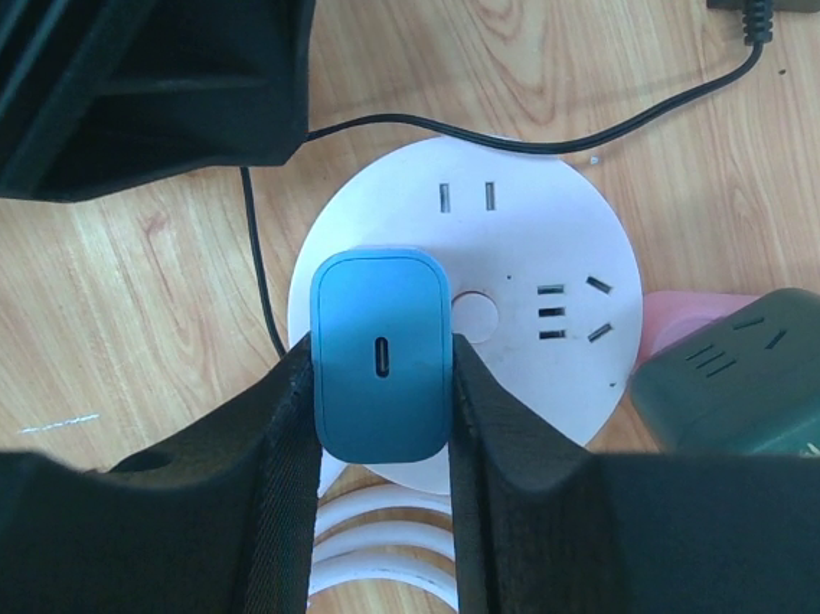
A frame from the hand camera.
The breadth of the blue charger is about 27 mm.
The span of the blue charger along its longest direction is 42 mm.
The blue charger appears at a camera distance of 120 mm.
